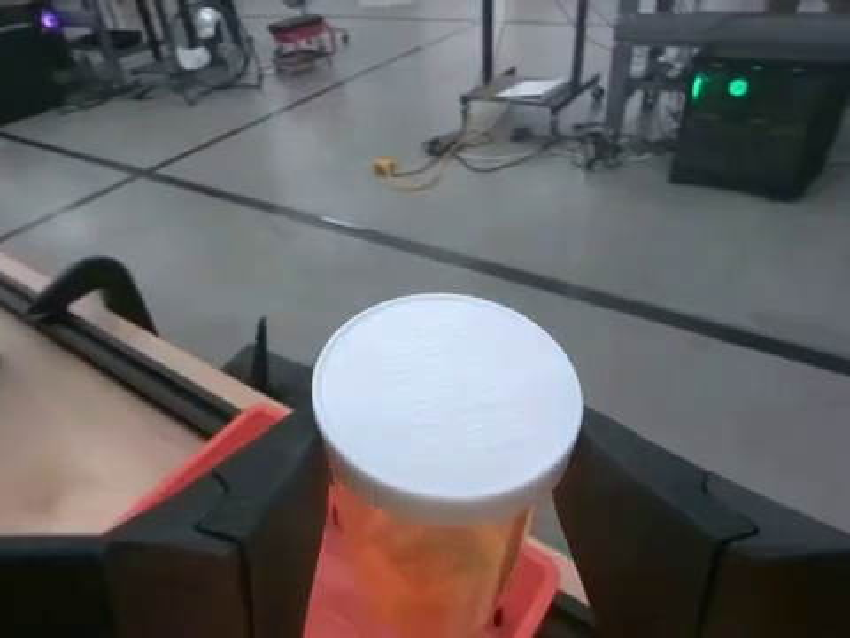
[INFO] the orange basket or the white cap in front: the white cap
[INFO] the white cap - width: 0.041m
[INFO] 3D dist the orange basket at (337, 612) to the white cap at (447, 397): 0.185m
